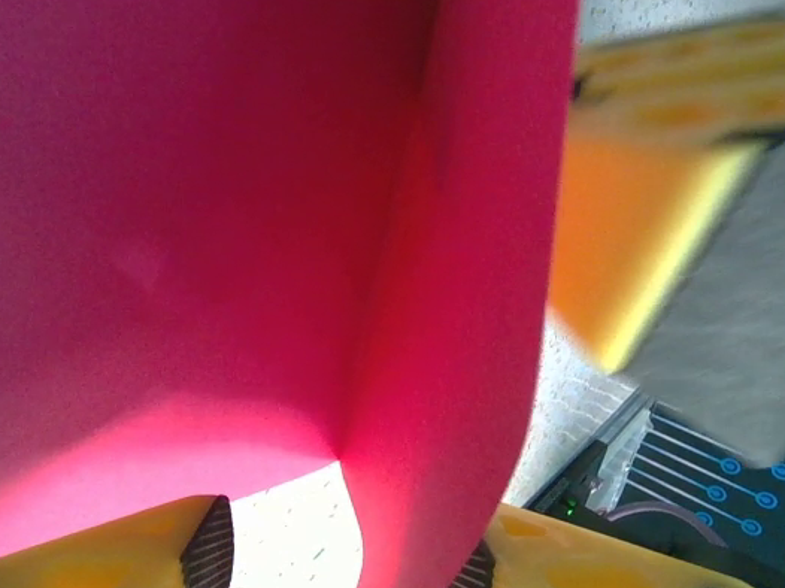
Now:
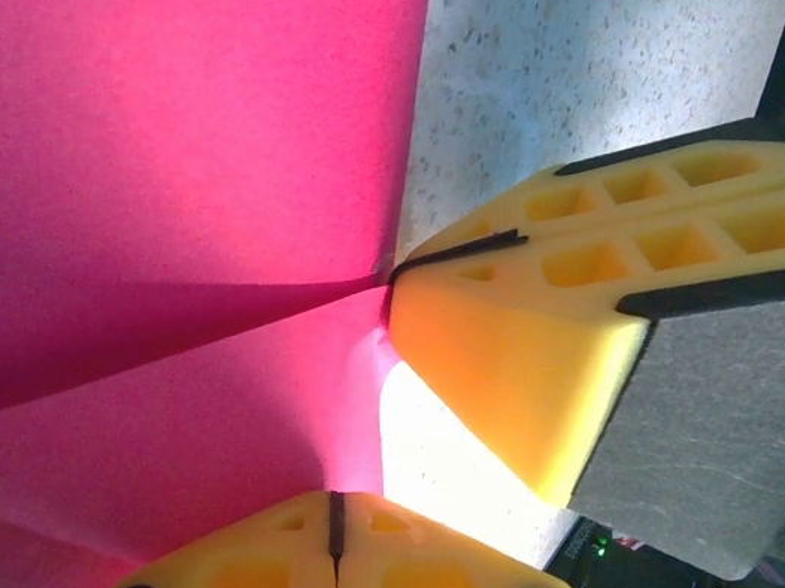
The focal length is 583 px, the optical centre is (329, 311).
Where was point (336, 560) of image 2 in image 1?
on the gripper
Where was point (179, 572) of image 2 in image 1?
on the gripper
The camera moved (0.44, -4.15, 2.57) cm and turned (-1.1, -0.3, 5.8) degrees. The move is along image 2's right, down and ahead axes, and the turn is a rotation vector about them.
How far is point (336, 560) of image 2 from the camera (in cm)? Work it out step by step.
In image 1: it moves with the camera, so can't triangulate
Depth by eye ≈ 6.9 cm
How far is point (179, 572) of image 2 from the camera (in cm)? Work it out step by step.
In image 1: it moves with the camera, so can't triangulate
Depth by eye ≈ 6.7 cm
